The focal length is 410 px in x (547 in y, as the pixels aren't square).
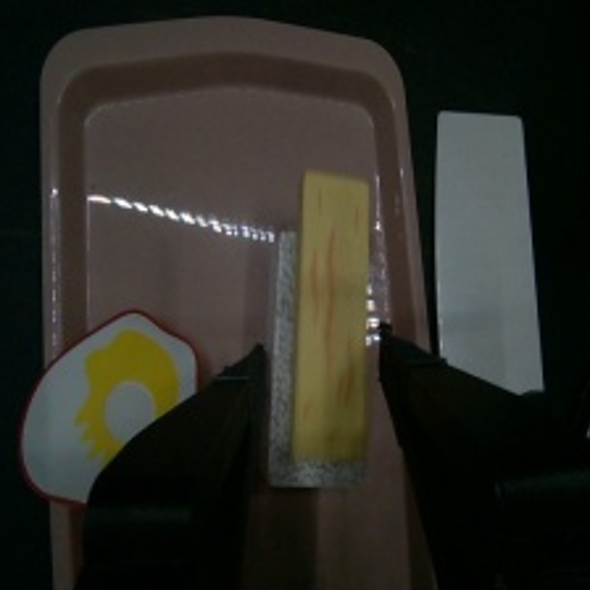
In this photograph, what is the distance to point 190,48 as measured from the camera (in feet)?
0.559

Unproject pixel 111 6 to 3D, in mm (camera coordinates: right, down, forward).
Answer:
(-78, -92, 176)

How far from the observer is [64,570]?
0.145m

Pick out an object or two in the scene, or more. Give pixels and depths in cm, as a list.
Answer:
- white card (485, 233): 19.4 cm
- pink tray-like plate (127, 193): 17.0 cm

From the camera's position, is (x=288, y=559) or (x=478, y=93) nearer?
(x=288, y=559)

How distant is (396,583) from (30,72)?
0.723 ft

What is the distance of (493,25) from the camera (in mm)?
207

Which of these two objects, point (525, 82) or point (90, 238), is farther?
point (525, 82)

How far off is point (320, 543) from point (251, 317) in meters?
0.076

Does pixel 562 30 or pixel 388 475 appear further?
pixel 562 30

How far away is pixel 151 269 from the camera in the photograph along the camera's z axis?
0.169 metres

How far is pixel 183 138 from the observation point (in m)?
0.176

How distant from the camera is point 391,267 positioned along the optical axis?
0.597 feet

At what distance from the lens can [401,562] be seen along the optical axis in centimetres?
17.6

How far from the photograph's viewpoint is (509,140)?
20.2 cm

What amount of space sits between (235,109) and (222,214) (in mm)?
36

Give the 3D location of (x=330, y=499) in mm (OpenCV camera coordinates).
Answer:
(15, 65, 174)

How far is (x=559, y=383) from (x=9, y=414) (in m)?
0.240
